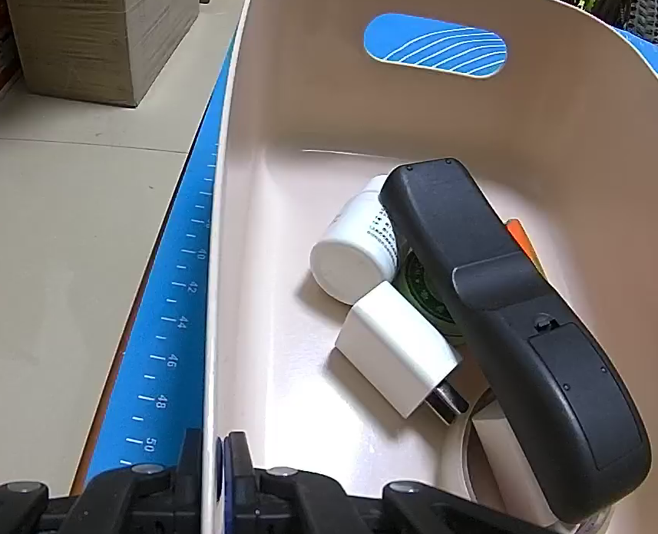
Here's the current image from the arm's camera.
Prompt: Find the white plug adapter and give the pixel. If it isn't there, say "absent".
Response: (394, 347)

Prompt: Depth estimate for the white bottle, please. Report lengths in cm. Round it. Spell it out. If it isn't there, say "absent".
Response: twenty-five centimetres

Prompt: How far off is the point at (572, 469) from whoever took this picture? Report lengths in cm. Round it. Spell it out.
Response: seventeen centimetres

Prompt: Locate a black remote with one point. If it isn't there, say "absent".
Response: (517, 327)

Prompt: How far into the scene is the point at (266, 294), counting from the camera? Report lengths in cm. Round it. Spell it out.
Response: twenty-six centimetres

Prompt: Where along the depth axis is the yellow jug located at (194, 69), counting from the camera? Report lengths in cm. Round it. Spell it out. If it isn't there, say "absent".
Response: absent

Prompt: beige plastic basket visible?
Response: yes

